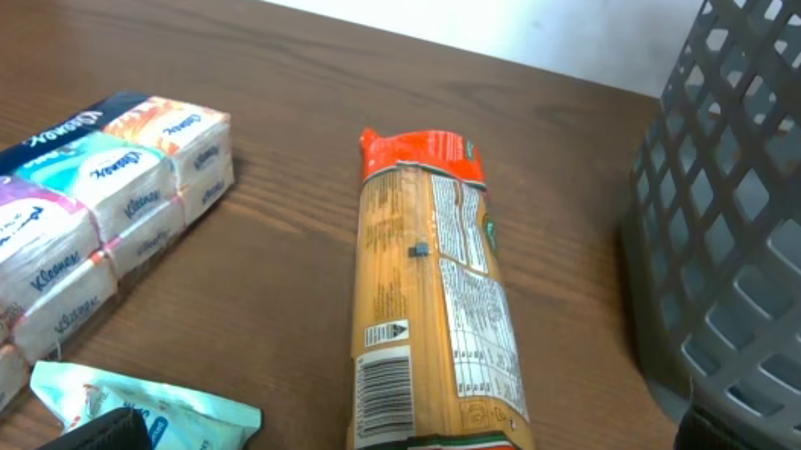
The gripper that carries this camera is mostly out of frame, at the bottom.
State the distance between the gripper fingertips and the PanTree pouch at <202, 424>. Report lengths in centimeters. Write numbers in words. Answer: twelve centimetres
